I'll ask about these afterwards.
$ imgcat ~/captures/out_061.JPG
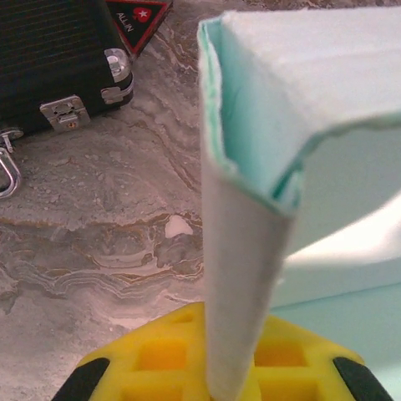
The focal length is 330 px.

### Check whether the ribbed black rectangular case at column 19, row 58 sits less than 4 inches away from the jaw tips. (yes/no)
no

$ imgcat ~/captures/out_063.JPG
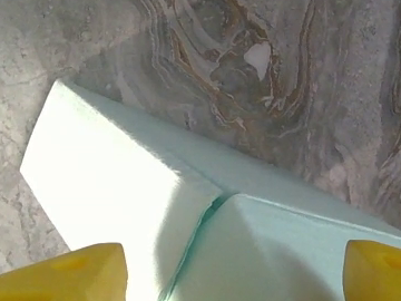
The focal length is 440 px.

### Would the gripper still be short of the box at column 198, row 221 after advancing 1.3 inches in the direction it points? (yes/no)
no

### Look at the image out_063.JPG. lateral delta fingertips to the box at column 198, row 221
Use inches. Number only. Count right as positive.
-0.3

